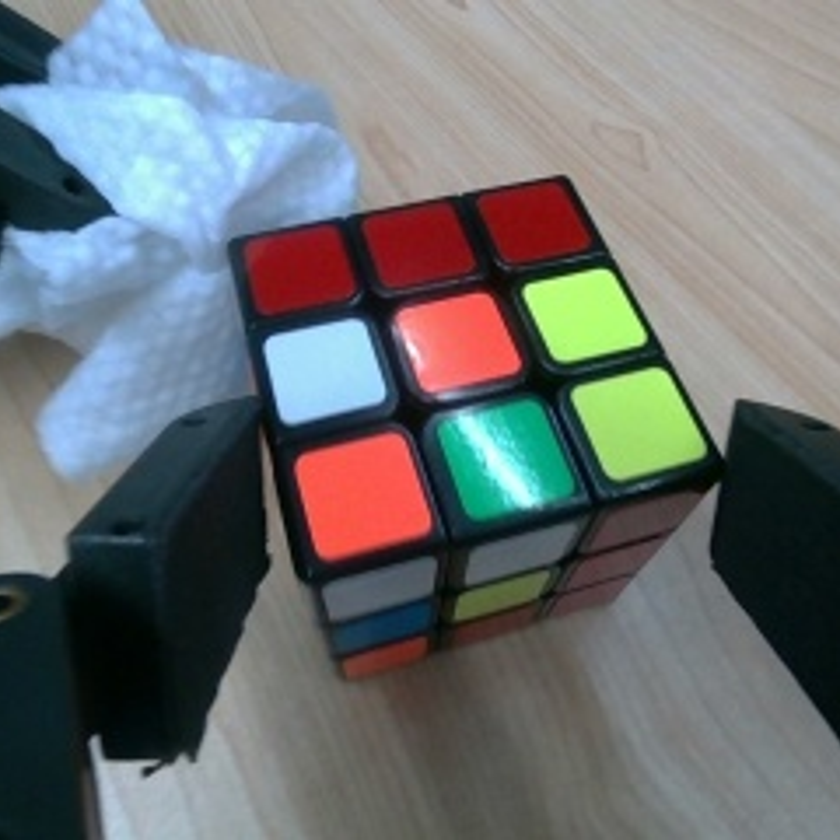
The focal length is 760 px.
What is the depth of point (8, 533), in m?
0.150
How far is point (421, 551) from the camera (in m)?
0.078
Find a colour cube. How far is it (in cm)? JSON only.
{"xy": [495, 460], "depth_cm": 8.2}
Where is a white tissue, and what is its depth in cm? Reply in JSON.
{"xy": [197, 134], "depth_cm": 10.6}
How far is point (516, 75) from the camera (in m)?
0.222
